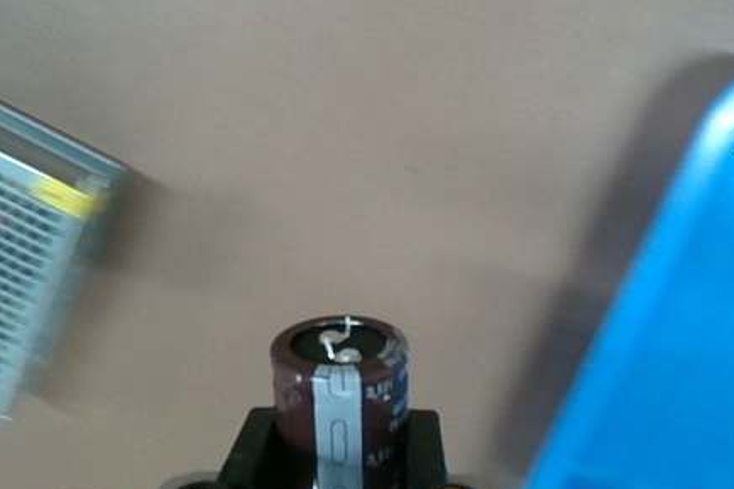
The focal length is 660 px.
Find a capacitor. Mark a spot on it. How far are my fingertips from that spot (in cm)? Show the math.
Where the fingertips would meet: at (341, 470), depth ≈ 16.4 cm
Capacitor: at (337, 366), depth ≈ 14.2 cm
Ahead = object depth - fingertip depth = 14.2 - 16.4 = -2.2 cm
Right of the fingertips ≈ 0.1 cm
Down from the fingertips ≈ -3.1 cm
Straight-line distance = √(ahead² + right² + down²) = √((-2.2)² + 0.1² + (-3.1)²) = 3.8 cm
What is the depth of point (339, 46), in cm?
27.7
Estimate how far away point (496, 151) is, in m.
0.287
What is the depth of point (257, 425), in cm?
15.1
